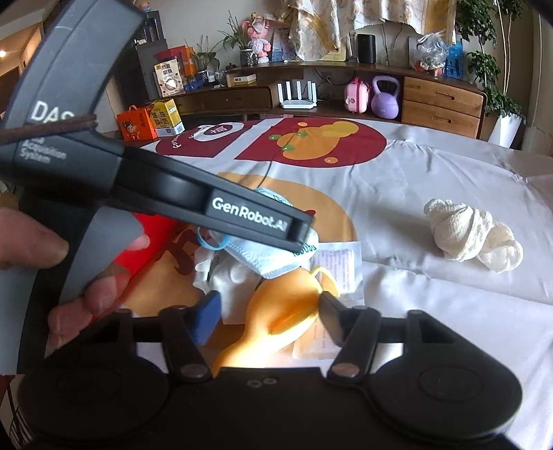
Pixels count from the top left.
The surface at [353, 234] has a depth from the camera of 23.4 cm.
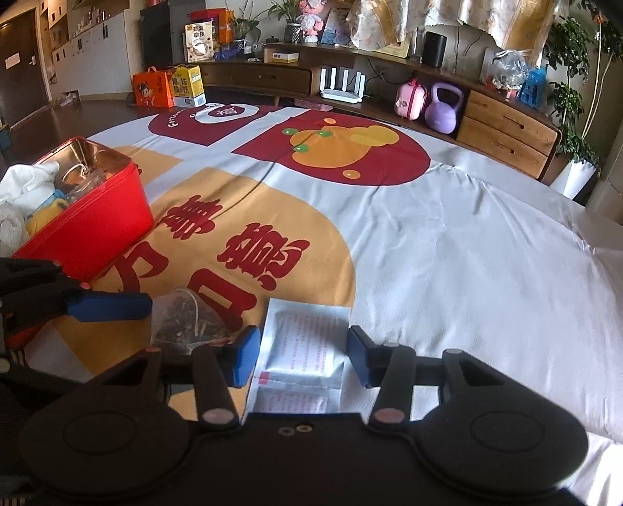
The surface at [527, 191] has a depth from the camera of 32.0 cm.
